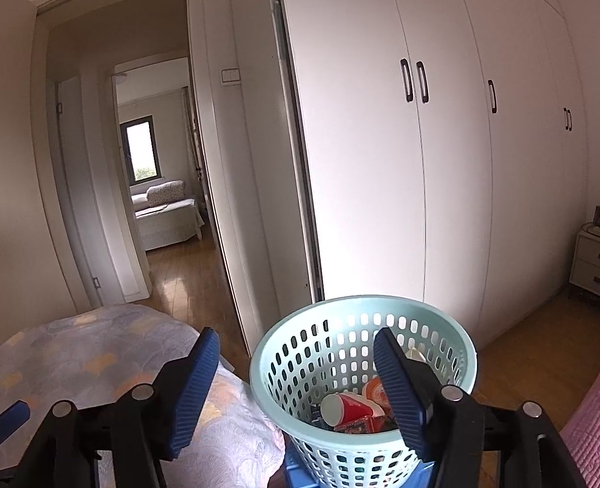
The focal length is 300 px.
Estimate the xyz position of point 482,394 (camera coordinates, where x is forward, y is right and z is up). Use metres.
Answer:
(0.878, 0.712, -0.568)

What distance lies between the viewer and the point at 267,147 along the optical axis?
35.33 inches

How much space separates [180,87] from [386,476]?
5551 millimetres

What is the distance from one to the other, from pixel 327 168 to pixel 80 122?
2286 mm

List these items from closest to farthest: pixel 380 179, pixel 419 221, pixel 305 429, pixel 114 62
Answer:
pixel 305 429, pixel 380 179, pixel 419 221, pixel 114 62

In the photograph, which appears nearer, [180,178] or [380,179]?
[380,179]

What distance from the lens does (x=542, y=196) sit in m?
1.024

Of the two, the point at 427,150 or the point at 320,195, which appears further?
the point at 427,150

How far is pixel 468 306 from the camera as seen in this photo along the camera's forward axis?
3.245 feet

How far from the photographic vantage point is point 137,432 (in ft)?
0.188

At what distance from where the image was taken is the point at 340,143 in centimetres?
64.2

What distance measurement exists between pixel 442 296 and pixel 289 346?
72.1 centimetres

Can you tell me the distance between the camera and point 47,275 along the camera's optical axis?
0.867 metres

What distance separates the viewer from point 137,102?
13.991 ft

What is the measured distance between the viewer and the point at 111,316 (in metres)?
0.403

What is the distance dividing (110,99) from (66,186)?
826mm

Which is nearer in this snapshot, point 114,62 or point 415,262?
point 415,262

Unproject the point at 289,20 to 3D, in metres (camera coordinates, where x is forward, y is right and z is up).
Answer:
(0.520, -0.023, 0.494)

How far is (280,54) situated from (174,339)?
0.616 m

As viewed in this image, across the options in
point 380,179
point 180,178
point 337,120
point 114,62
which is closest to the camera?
point 337,120

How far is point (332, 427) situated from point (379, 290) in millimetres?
475

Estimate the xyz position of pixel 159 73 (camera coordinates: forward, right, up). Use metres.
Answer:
(3.248, -1.902, 2.368)

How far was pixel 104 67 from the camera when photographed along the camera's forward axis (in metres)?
1.722
